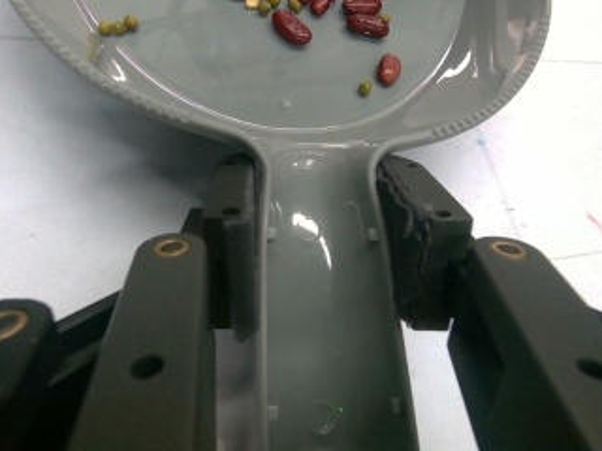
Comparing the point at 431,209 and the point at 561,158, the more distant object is the point at 561,158.
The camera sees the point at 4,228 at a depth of 10.5 cm.
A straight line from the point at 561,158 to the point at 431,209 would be 12.8 cm long.
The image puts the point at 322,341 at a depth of 8.2 cm.
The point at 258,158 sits 9.4 cm from the camera.
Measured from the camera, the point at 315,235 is 9.1 cm away.
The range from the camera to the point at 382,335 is 8.1 cm.
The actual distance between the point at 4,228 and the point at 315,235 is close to 8.3 cm.
